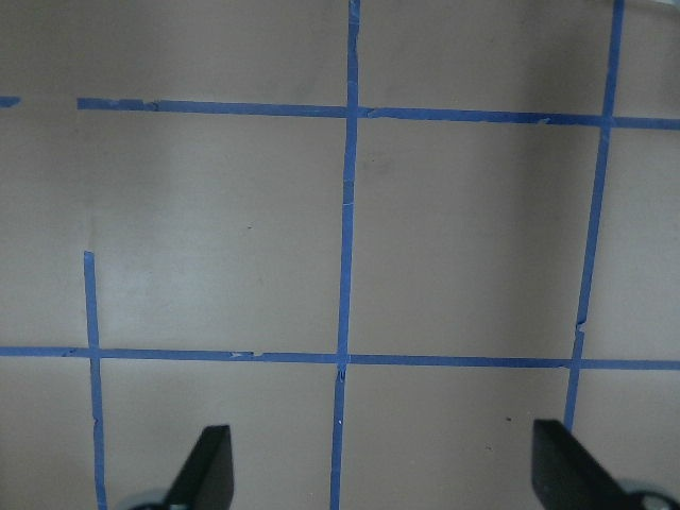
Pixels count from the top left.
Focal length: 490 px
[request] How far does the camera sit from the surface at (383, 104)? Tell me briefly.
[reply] 45.1 cm, roughly.
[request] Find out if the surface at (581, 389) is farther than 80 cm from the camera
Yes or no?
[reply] No
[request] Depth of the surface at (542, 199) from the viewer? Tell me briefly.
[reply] Its depth is about 46.9 cm.
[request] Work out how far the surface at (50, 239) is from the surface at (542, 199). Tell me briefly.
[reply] I'd say 46.8 cm.
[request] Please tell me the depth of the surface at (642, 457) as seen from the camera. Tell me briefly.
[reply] Around 52.1 cm.
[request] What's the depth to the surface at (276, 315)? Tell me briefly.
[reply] The surface at (276, 315) sits about 48.4 cm away.
